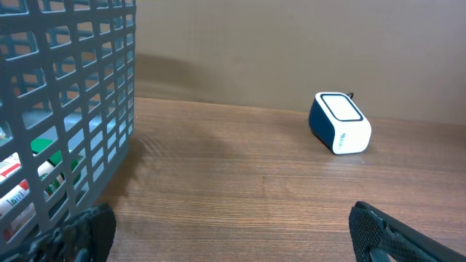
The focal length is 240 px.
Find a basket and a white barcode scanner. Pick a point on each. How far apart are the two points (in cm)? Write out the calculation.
Basket: at (75, 73), depth ≈ 18.9 cm
White barcode scanner: at (338, 123), depth ≈ 45.3 cm
Difference in the image plane ≈ 33.1 cm
Depth difference = 45.3 - 18.9 = 26.4 cm
Straight-line distance = sqrt(difference in the image plane^2 + depth difference^2) = sqrt(33.1^2 + 26.4^2) = 42.3 cm
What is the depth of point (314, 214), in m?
0.330
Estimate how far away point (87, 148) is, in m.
0.232
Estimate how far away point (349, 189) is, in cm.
38.3
